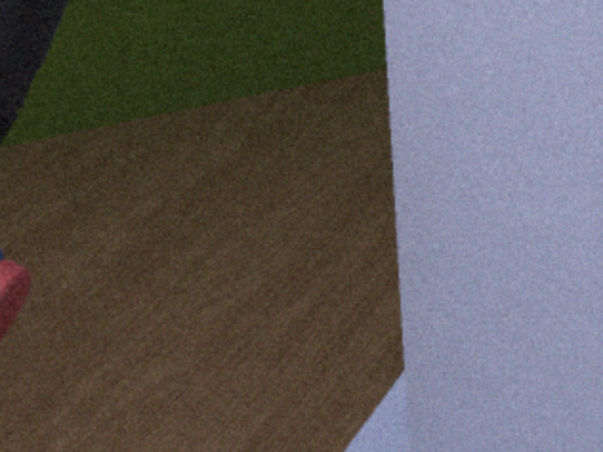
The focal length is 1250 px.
Does the gap between the lens and the spot at pixel column 415, row 20 exceed 20 centimeters? Write 1 for yes and 0 for no.
1
Estimate how far from the lens the spot at pixel column 579, row 12 is. Measure in centimetres.
28.1 centimeters
How far from the spot at pixel column 521, row 445 is the spot at pixel column 462, row 178? Measure in centimetres.
8.5 centimeters
How far does the spot at pixel column 521, row 445 lie from the point of view of this shot? Measure in centimetres.
37.5 centimeters
Which is the more faraway one, the spot at pixel column 41, row 410 or the spot at pixel column 437, row 319?
the spot at pixel column 41, row 410
Is the spot at pixel column 586, row 123 out past 13 centimeters from the camera? Write 1 for yes and 0 for no.
1
Along the viewing direction, how far away is the spot at pixel column 462, row 178? Measure in centimetres.
39.0 centimeters
